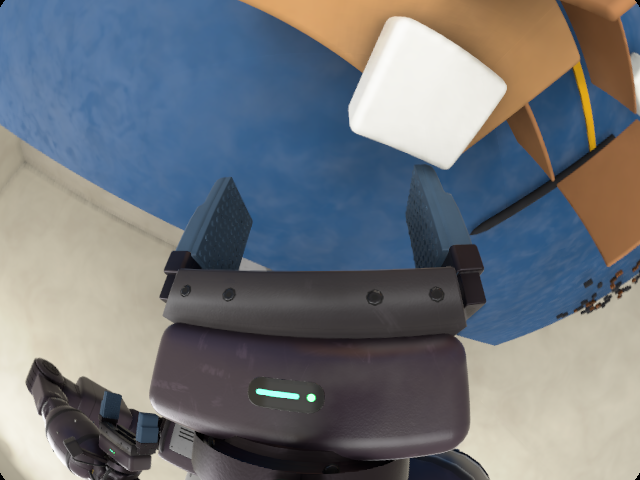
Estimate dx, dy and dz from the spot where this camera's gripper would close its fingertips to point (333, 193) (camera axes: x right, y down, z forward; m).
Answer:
(0.012, -0.021, 0.104)

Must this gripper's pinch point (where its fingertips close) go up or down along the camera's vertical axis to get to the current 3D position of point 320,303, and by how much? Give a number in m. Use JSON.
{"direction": "down", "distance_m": 0.042}

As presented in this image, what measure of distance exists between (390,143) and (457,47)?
47mm

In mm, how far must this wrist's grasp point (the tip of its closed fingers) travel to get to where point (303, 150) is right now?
86

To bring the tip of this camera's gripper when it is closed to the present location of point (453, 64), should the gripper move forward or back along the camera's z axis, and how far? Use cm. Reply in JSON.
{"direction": "back", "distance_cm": 7.3}

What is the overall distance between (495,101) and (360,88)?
0.054 m

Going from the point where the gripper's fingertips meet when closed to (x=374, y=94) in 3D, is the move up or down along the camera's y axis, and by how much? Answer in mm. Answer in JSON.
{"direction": "up", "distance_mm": 25}

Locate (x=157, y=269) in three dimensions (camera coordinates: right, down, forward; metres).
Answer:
(-1.313, 0.238, 1.610)

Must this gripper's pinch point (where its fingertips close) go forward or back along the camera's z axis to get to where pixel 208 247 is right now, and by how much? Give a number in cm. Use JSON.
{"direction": "back", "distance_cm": 3.1}

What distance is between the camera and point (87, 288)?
1.145 metres

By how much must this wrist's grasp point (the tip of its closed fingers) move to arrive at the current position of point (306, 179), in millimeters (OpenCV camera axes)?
(-14, -32, 92)

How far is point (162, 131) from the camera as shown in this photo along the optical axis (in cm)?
17.6

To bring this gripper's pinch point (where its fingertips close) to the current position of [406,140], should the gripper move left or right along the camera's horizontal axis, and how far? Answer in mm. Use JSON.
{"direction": "right", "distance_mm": 32}

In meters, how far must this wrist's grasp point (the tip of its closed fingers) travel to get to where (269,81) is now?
0.101

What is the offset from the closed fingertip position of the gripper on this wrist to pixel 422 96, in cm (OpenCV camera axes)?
(3.4, -2.5, -6.1)

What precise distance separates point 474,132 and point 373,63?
0.157 feet

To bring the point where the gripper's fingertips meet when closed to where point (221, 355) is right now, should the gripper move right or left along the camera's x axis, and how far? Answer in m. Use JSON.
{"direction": "left", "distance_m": 0.028}

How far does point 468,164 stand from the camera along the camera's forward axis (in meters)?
0.187

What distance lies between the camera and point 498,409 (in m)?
1.239

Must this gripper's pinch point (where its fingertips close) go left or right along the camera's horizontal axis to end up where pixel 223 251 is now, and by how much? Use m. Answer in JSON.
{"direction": "left", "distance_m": 0.049}
